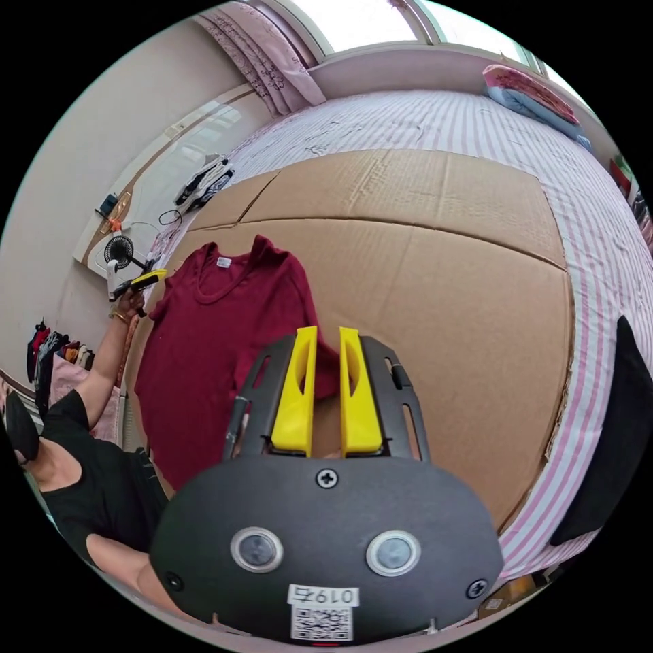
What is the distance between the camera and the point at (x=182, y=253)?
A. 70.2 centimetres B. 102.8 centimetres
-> A.
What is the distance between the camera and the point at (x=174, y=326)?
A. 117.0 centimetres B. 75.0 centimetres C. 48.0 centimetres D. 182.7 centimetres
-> C.
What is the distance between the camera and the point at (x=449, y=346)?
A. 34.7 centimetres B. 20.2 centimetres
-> B.
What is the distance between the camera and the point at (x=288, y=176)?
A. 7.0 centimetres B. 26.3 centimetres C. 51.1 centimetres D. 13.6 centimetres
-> C.
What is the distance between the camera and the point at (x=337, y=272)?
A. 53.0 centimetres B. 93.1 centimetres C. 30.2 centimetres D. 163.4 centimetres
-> C.
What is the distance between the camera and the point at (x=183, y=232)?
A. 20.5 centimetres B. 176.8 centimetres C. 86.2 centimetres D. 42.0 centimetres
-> C.
